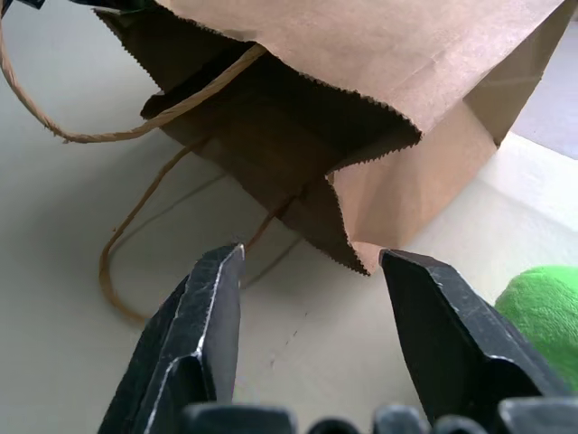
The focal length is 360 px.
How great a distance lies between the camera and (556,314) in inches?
4.75

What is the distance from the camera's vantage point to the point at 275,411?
0.052m

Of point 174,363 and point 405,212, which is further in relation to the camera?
point 405,212

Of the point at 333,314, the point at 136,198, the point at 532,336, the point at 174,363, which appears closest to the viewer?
the point at 174,363

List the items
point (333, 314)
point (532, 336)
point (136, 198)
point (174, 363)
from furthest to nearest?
point (136, 198), point (333, 314), point (532, 336), point (174, 363)

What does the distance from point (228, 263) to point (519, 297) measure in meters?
0.116

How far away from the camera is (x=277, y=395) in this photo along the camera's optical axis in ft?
0.503

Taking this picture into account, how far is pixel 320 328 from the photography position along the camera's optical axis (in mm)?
169

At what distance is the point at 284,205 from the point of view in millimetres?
210

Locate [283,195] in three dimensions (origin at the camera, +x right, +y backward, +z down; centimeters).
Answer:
(-0.1, -21.1, -1.3)

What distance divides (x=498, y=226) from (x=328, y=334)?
0.110m

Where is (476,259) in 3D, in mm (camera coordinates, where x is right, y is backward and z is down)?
(98, -180, 21)

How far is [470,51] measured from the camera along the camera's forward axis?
10.9cm

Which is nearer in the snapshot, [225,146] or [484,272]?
[484,272]

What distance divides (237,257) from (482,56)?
0.096 meters

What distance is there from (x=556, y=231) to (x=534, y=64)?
0.283 ft

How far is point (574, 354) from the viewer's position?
0.112 meters

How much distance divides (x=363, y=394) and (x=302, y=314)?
0.045 metres

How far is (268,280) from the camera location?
0.615 feet

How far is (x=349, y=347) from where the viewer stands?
16.1 cm

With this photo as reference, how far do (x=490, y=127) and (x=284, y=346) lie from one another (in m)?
0.168

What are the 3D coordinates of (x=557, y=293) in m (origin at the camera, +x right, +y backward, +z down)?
(0.097, -0.125, 0.027)

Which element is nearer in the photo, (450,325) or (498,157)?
(450,325)
